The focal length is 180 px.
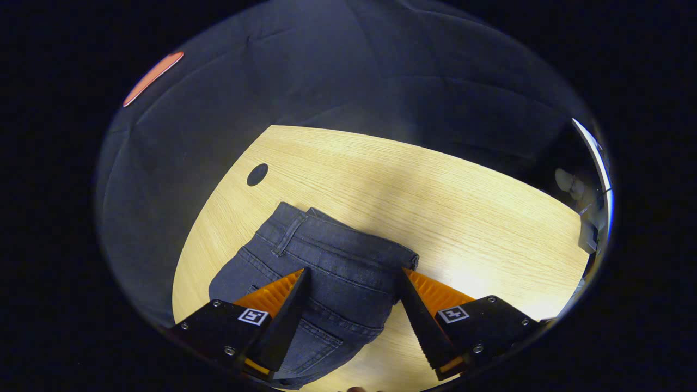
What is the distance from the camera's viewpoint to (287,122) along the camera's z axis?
0.424m

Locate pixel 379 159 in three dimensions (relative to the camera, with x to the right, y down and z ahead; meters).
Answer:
(0.044, -0.068, 0.245)

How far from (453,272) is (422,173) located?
14.2 centimetres

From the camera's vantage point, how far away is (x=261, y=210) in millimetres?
255

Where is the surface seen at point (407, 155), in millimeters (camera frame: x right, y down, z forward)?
(84, -74, 234)

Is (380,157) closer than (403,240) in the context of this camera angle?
No

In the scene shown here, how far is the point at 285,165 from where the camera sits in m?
0.298

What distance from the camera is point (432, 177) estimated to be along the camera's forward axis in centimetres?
20.3

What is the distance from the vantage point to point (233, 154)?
34.8cm

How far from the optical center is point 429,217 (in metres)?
0.177

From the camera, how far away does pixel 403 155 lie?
0.236 meters

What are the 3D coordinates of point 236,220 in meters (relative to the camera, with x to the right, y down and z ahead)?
(-0.202, 0.040, 0.262)

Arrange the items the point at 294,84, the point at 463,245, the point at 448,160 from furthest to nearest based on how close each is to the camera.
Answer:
the point at 294,84 > the point at 448,160 > the point at 463,245

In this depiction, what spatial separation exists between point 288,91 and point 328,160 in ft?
0.922

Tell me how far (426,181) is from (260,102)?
0.404 m

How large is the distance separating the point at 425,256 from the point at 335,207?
0.409 ft

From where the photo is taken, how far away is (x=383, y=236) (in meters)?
0.180

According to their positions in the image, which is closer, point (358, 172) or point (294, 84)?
point (358, 172)

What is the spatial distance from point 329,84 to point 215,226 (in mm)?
520

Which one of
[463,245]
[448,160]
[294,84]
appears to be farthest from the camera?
[294,84]

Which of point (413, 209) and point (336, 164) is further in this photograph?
point (336, 164)

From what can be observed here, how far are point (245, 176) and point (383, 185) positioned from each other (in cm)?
29.0

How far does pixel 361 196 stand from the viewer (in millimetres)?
217
